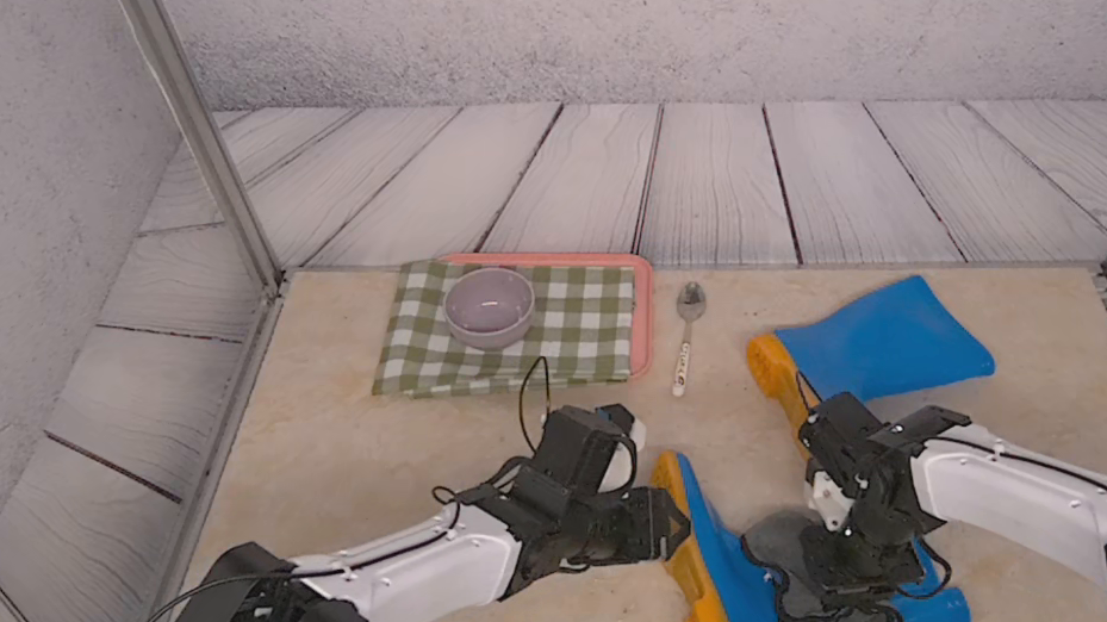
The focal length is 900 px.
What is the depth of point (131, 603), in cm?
95.4
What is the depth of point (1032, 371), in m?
1.12
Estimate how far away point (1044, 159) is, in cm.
113.9
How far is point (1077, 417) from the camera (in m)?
1.08
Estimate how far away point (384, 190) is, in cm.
117.8
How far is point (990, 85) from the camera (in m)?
1.06
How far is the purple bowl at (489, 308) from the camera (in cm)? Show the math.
Physical size ~ 11.8 cm
Edges: (444, 300), (534, 315)
Size in the image = sqrt((534 - 444)**2 + (315 - 300)**2) = 91 px
Distance from the camera = focal length * physical size / size in the image = 900 * 11.8 / 91 = 116.7 cm
